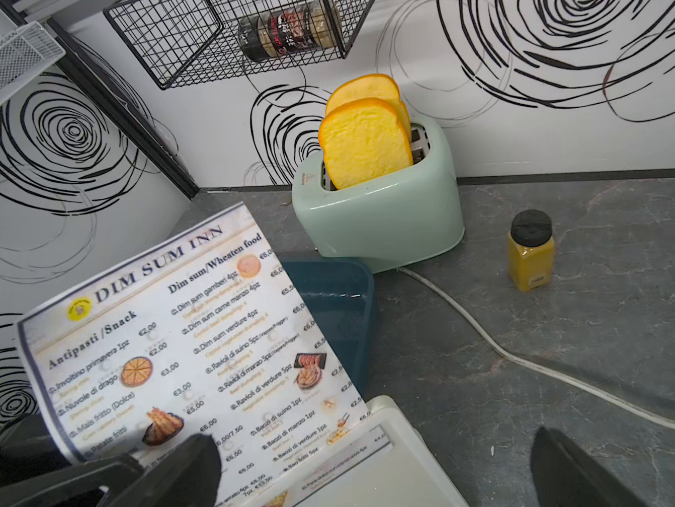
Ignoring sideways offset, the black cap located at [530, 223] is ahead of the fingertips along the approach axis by 30 cm.
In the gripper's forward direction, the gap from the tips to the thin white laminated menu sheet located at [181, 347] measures 9 cm.
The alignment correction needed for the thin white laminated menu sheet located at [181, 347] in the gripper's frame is 11 cm to the left and 4 cm down.
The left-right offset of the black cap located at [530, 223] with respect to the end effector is 17 cm to the right.
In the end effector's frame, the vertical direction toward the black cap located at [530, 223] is down.
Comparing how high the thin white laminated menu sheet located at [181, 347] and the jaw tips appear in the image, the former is higher.
